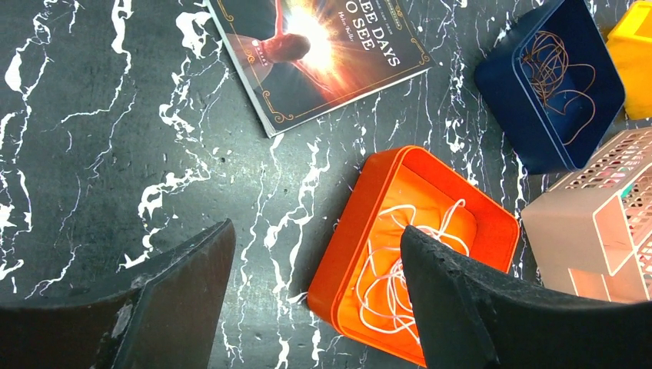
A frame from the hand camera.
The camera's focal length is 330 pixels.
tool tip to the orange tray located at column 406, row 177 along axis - 168 millimetres
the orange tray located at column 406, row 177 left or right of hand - right
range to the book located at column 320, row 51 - 324 millimetres
